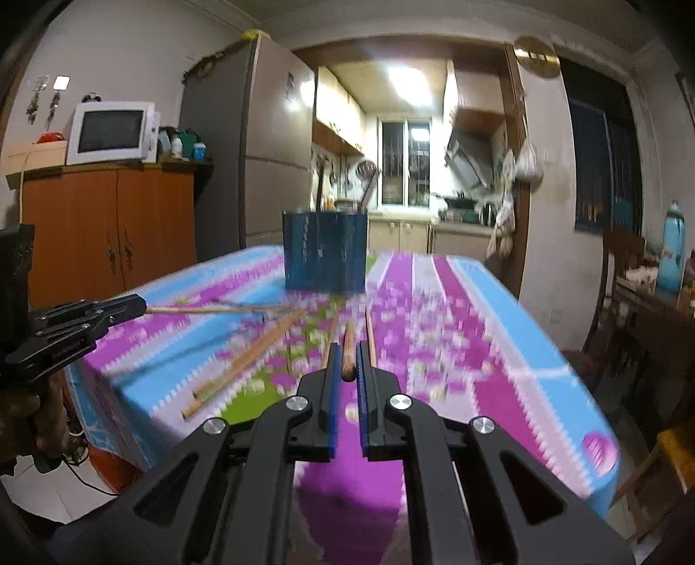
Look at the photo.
From the viewpoint of this photo, the fridge at column 265, row 144 is 106cm away.
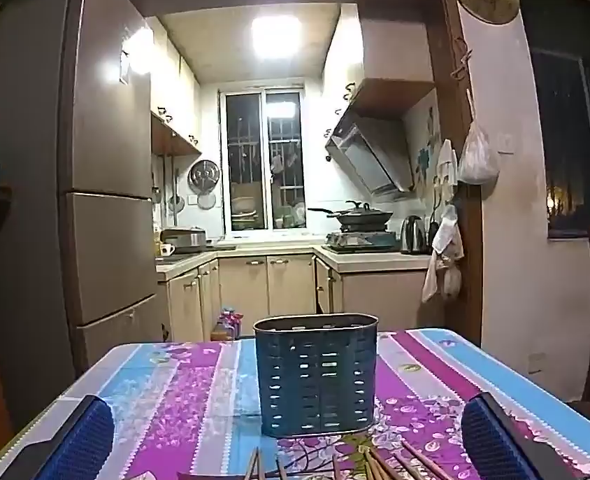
From the viewpoint of this photo, pixel column 416, row 138 is 241cm away.
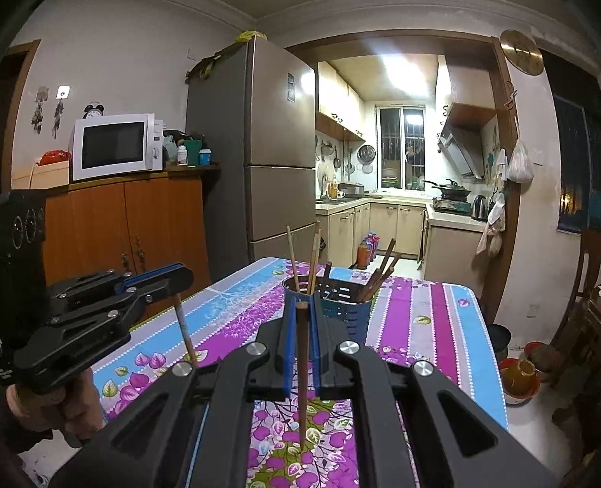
From the viewpoint of this photo, pixel column 477, row 136 is 161cm away.
